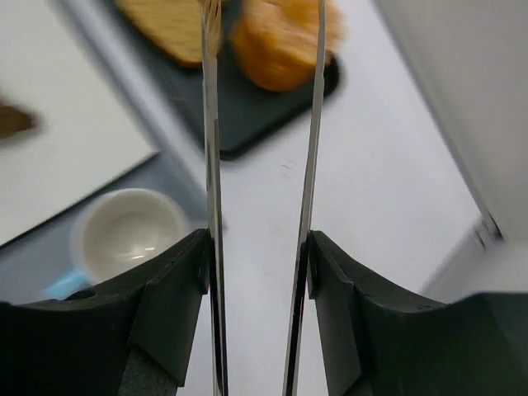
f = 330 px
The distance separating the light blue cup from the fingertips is 175mm.
